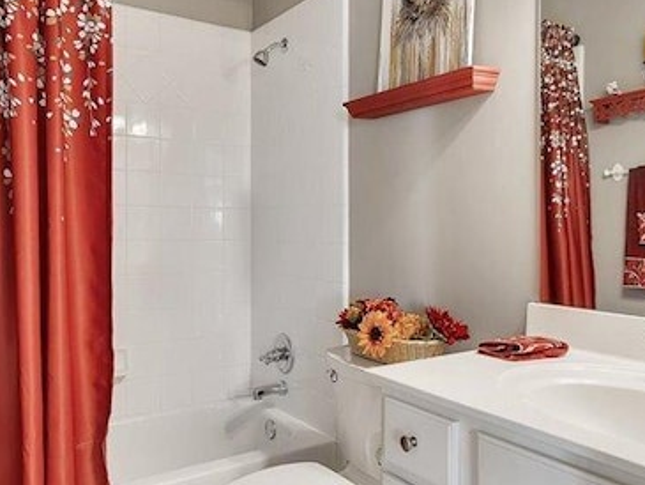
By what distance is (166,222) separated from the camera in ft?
8.08

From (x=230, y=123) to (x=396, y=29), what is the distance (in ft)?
3.49

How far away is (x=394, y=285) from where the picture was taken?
6.10 feet

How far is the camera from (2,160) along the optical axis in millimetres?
1677

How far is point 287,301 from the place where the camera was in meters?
2.39

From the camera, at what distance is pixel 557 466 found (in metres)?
0.84

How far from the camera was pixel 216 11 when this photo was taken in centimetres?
256

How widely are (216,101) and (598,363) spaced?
1933 millimetres

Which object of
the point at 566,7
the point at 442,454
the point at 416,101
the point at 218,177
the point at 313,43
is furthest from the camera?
the point at 218,177

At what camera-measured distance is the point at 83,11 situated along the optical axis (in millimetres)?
1792

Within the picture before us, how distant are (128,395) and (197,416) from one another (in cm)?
30

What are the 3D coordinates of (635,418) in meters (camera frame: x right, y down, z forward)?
(0.59, 0.33, 1.07)

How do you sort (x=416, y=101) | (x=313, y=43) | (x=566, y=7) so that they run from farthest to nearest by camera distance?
(x=313, y=43) > (x=416, y=101) > (x=566, y=7)

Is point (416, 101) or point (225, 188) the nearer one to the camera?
point (416, 101)

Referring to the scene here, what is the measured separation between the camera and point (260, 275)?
2.59m

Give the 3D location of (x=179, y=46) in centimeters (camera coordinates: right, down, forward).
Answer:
(-62, -84, 247)

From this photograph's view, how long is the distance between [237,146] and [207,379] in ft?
3.47

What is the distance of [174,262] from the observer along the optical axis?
2.48m

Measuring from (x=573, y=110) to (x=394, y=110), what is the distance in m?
0.57

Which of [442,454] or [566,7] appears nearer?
[442,454]

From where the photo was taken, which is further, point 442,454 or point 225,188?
point 225,188

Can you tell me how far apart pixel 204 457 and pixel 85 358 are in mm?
930

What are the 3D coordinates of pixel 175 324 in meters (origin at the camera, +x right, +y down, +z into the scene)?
(-0.63, 0.35, 2.49)
